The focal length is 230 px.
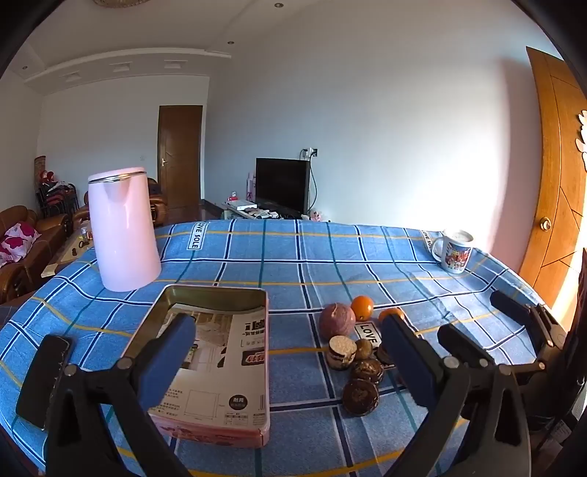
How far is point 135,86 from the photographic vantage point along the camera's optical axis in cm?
249.4

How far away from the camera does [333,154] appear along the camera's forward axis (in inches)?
63.47

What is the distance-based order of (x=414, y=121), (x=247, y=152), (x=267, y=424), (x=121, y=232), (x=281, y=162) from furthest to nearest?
(x=247, y=152), (x=281, y=162), (x=414, y=121), (x=121, y=232), (x=267, y=424)

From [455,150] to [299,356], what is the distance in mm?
1346

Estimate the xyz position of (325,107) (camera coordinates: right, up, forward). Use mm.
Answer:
(312, 1174, 1543)

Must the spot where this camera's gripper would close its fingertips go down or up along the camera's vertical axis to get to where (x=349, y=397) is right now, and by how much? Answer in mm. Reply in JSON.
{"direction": "down", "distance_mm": 107}

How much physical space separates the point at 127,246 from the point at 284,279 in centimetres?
29.4

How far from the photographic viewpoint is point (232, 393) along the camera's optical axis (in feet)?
0.628

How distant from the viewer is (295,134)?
6.191 ft

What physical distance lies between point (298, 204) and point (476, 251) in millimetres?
1452

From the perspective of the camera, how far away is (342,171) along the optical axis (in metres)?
1.594

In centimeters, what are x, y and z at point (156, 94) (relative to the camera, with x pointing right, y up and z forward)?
(-238.9, 287.5, 284.1)

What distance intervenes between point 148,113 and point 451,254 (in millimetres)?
4560

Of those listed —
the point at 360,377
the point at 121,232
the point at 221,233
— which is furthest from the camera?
the point at 221,233

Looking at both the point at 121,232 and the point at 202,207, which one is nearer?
the point at 121,232

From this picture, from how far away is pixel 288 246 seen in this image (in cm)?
49.9

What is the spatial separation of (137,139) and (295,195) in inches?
132.07

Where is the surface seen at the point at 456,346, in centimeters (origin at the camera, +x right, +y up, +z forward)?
(11.4, -6.4, 10.9)

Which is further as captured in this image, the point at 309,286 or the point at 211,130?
the point at 211,130

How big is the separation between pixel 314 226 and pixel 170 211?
4053mm

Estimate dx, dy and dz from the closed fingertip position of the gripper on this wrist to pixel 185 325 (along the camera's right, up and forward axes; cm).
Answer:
(-4.8, -0.1, -3.5)

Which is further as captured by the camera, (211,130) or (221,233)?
(211,130)

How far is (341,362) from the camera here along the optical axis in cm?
22.3

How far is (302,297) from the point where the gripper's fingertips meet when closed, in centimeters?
23.6

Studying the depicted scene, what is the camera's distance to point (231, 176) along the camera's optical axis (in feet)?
10.312

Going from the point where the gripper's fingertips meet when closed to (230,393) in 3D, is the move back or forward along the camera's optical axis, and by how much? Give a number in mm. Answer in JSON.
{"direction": "forward", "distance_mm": 62}

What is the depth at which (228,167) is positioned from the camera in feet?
10.328
